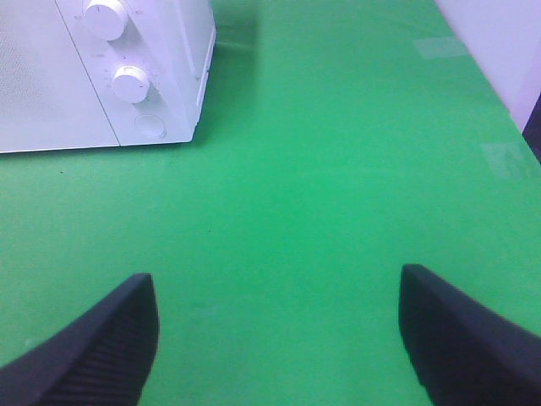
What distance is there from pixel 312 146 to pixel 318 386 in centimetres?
28.2

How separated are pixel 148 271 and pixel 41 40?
0.252m

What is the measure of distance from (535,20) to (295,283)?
0.420 m

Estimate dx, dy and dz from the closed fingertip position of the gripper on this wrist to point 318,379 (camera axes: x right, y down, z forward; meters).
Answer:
(0.037, 0.118, 0.211)

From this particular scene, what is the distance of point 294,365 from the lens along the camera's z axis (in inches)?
13.35

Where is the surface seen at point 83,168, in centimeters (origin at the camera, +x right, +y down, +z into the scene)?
(-22.1, -2.2, 50.1)

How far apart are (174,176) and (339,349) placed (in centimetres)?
26.3

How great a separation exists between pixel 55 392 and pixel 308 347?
0.303 metres

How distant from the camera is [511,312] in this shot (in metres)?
0.370

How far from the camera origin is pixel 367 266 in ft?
1.316

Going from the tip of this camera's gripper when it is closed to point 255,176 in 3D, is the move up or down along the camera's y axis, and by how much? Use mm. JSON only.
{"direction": "up", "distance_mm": 44}

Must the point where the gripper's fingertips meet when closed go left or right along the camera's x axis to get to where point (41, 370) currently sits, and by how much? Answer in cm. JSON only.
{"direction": "left", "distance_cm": 3.8}

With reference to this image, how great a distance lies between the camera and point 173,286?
39.0 cm

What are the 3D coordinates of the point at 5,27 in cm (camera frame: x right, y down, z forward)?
(-25.6, -15.5, 41.1)

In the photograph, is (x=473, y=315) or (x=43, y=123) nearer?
(x=473, y=315)

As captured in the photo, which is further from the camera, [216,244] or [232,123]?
[232,123]

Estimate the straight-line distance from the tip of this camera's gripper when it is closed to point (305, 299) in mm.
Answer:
268

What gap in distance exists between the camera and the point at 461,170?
0.491 metres

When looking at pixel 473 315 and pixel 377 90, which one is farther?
pixel 377 90

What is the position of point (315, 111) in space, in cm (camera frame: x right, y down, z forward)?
(6.1, -10.4, 57.1)

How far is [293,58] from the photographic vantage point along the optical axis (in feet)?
2.182

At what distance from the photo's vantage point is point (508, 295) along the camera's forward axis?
1.251 feet

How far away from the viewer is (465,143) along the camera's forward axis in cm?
52.3

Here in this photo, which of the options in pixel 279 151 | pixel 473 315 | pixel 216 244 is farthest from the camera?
pixel 279 151

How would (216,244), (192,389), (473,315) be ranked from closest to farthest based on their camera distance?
(473,315) < (192,389) < (216,244)

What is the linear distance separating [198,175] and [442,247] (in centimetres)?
27.2

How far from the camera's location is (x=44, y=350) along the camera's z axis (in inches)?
2.85
